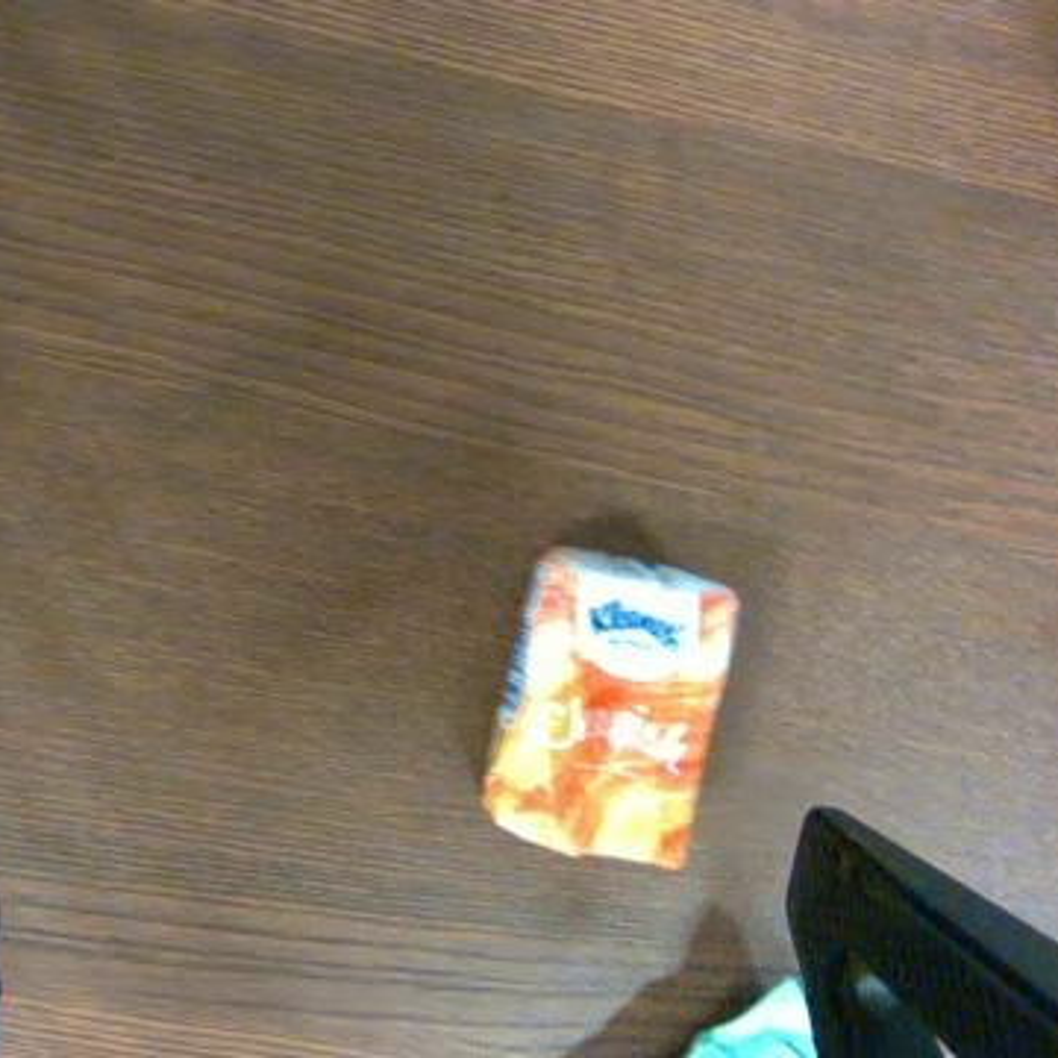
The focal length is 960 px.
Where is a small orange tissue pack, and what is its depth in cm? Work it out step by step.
Location: (627, 621)
Opposite edges: (577, 853), (641, 563)
Span in pixels = sqrt((641 - 577)^2 + (853 - 563)^2) = 297 px
True span ≈ 7.8 cm
Distance = focal length * true span / span in pixels = 960 * 7.8 / 297 = 25.2 cm
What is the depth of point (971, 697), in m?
0.282
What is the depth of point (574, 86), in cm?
27.3
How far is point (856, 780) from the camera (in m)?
0.280
